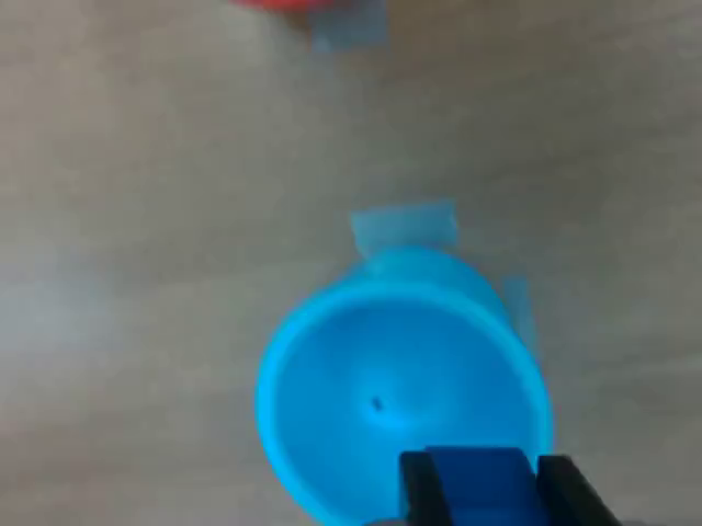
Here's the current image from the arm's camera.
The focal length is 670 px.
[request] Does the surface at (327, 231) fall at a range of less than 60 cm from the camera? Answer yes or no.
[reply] Yes.
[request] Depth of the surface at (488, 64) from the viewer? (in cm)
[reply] 26.1 cm.
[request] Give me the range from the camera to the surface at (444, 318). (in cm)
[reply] 28.5 cm from the camera.
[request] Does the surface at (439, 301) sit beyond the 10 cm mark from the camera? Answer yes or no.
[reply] Yes.
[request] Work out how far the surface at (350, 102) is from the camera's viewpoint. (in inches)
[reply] That's 10.8 in.
